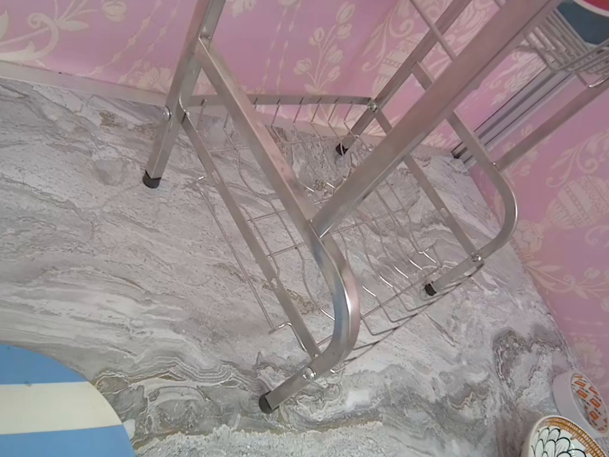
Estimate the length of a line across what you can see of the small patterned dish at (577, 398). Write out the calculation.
Physical span ~ 10.2 cm
Opposite edges: (562, 373), (598, 435)
Apparent span = sqrt((598 - 562)**2 + (435 - 373)**2) = 72 px
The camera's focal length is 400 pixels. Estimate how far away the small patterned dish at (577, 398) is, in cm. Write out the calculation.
Depth = focal length * physical span / apparent span = 400 * 10.2 / 72 = 56.7 cm
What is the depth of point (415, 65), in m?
0.479
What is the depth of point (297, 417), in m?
0.358
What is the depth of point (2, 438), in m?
0.245
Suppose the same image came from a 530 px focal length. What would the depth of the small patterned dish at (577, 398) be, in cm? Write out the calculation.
Depth = focal length * physical span / apparent span = 530 * 10.2 / 72 = 75.1 cm
